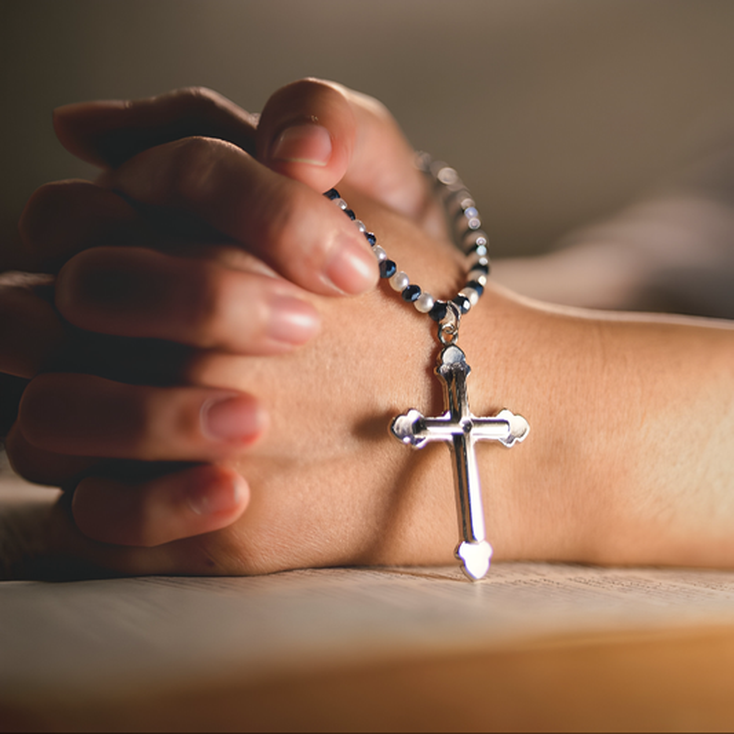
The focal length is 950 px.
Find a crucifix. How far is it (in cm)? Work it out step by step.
Position in the image: (462, 452)
Edges: (439, 331), (478, 579)
Apparent size = sqrt((478 - 439)^2 + (579 - 331)^2) = 251 px
Real size ≈ 4.4 cm
Depth = focal length * real size / apparent size = 950 * 4.4 / 251 = 16.7 cm
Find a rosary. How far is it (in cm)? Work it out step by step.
Position in the image: (452, 364)
Edges: (423, 153), (477, 579)
Apparent size = sqrt((477 - 423)^2 + (579 - 153)^2) = 429 px
Real size ≈ 7.7 cm
Depth = focal length * real size / apparent size = 950 * 7.7 / 429 = 17.1 cm
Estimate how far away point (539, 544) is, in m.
0.183
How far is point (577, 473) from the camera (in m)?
0.181
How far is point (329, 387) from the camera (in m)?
0.167
